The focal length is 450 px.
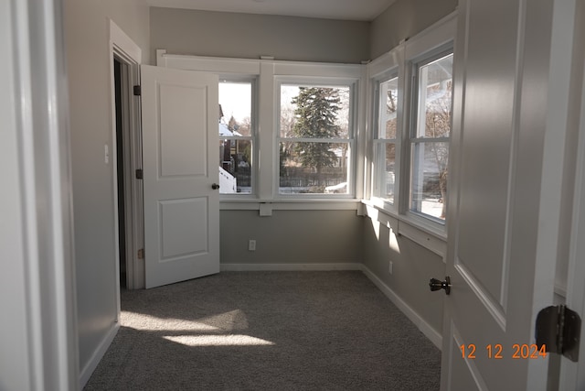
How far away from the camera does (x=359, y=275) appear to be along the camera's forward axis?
186 inches

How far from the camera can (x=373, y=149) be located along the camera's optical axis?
454cm

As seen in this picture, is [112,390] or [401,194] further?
[401,194]

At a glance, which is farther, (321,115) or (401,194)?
(321,115)

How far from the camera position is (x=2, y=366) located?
76 cm

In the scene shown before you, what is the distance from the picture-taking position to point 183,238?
431 centimetres

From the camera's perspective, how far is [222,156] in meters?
4.77

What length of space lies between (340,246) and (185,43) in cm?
264

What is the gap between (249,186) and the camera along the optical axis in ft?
15.9

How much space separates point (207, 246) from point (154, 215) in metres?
0.65

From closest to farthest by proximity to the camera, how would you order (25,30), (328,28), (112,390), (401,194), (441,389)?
1. (25,30)
2. (441,389)
3. (112,390)
4. (401,194)
5. (328,28)

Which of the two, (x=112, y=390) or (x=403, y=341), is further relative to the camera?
(x=403, y=341)

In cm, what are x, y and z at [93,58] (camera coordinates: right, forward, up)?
(-119, 269, 82)

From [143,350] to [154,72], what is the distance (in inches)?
93.6

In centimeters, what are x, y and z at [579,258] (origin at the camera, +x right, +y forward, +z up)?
(48, 75, -11)

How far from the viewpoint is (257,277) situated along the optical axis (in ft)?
14.9

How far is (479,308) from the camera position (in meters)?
1.09

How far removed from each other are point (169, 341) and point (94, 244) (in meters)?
0.86

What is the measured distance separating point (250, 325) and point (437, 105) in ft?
6.89

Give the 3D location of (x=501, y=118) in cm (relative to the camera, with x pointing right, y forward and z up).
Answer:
(44, 95, 16)

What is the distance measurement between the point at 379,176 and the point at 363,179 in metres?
0.32

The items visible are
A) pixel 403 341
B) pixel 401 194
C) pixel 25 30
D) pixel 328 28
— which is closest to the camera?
pixel 25 30

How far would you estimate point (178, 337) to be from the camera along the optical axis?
3.12m
